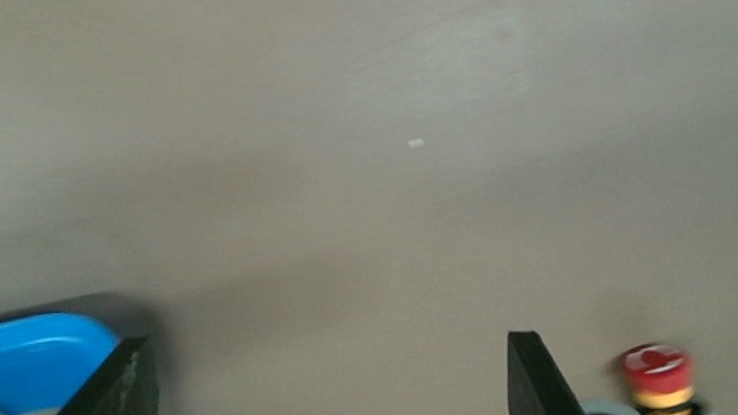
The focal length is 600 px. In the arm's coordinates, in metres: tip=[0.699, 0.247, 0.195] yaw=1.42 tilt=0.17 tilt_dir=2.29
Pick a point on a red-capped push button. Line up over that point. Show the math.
Red-capped push button: pixel (661, 378)
Going straight down, the gripper lands at: (314, 231)
Error right in the picture ≈ 0.207 m
Error up in the picture ≈ -0.093 m
Picture right, in the arm's axes = (cos(yaw), sin(yaw)) = (cos(1.42), sin(1.42)) = (0.150, 0.989)
Picture up, in the arm's axes = (-sin(yaw), cos(yaw)) = (-0.989, 0.150)
Move = error right × picture right + error up × picture up = 0.207 × (0.150, 0.989) + (-0.093) × (-0.989, 0.150) = (0.123, 0.191) m
Goal = tip + move = (0.699, 0.247) + (0.123, 0.191) = (0.822, 0.438) m
Distance to move = √(0.123² + 0.191²) = 0.227 m
Lined up before moving (within 0.02 m)? 0.227 ≥ 0.02, so no
